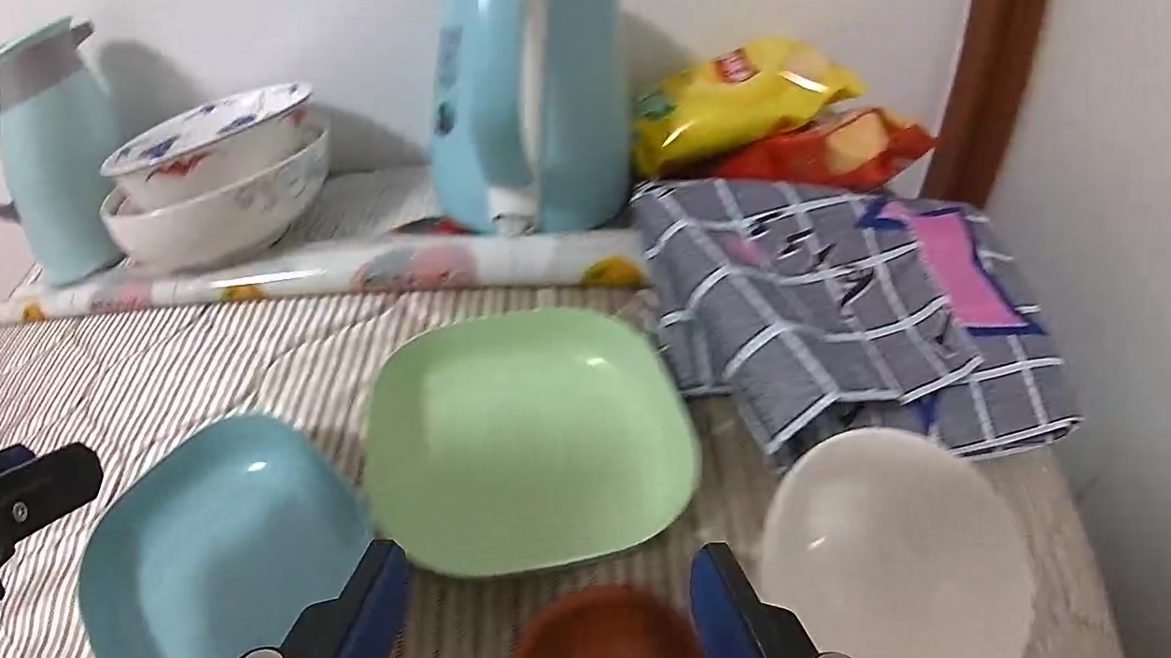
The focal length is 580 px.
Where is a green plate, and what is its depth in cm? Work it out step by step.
Position in the image: (525, 441)
Edges: (365, 467), (686, 414)
Size in pixels = sqrt((686 - 365)^2 + (467 - 414)^2) = 325 px
Physical size: about 14.9 cm
Distance = focal length * physical size / size in pixels = 580 * 14.9 / 325 = 26.6 cm
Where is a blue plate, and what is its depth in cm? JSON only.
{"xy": [245, 529], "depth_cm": 23.8}
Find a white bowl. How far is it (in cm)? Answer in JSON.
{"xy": [223, 142], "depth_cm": 30.3}
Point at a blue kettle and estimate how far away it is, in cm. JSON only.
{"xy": [519, 100], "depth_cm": 25.9}
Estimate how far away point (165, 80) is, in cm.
39.2
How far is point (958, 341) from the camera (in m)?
0.28
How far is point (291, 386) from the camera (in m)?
0.31
